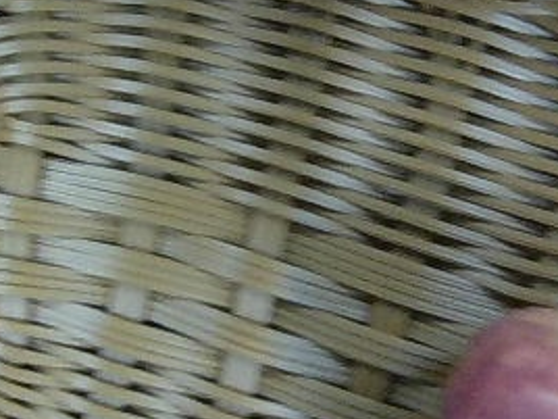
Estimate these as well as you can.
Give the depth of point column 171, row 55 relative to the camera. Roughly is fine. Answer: 23 cm
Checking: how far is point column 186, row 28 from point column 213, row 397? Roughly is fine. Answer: 9 cm
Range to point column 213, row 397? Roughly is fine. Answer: 24 cm
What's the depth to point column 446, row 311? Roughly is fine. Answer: 23 cm
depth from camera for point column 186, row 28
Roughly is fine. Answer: 23 cm
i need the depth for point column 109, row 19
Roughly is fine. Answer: 23 cm
